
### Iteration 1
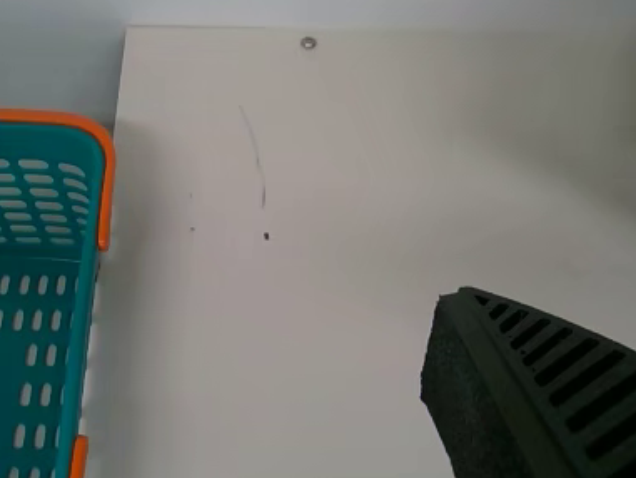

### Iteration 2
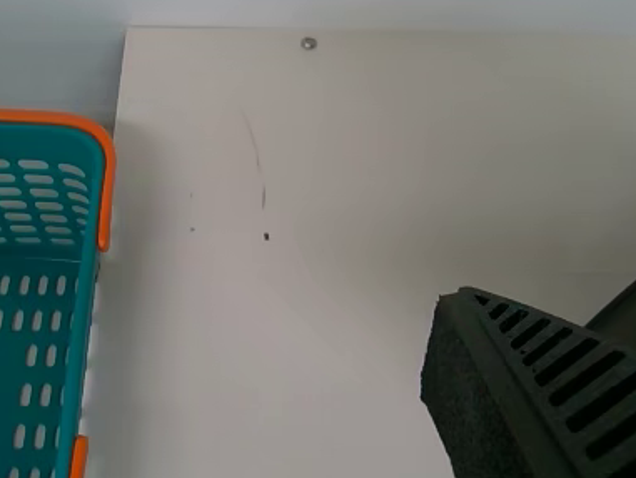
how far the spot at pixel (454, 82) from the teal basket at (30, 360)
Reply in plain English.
As the crow flies, the spot at pixel (454, 82) to the teal basket at (30, 360) is 46.0 centimetres.

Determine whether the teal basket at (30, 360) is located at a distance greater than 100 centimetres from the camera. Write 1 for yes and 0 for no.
0

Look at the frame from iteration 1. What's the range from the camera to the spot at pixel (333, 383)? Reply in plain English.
The spot at pixel (333, 383) sits 45.5 centimetres from the camera.

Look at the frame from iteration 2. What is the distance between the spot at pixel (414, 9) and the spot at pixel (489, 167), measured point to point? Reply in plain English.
The direct distance between the spot at pixel (414, 9) and the spot at pixel (489, 167) works out to 16.7 centimetres.

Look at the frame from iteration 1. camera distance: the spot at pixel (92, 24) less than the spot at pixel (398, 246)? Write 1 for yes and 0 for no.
0

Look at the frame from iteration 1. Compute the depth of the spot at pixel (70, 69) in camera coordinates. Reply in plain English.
The distance from the camera to the spot at pixel (70, 69) comes out to 64.0 centimetres.

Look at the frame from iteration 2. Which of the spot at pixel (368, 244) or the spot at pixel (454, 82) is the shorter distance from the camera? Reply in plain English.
Between the spot at pixel (368, 244) and the spot at pixel (454, 82), the one that comes first in depth is the spot at pixel (368, 244).

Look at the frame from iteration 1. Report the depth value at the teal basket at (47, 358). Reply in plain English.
The depth of the teal basket at (47, 358) is 57.2 centimetres.

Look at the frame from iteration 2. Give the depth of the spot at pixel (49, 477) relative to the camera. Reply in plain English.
The camera is separated from the spot at pixel (49, 477) by 51.4 centimetres.

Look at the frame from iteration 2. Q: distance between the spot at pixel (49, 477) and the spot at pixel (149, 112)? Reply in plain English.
Measured point to point, the spot at pixel (49, 477) and the spot at pixel (149, 112) are 31.9 centimetres apart.

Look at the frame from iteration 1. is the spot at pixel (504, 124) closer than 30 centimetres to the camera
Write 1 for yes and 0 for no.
0

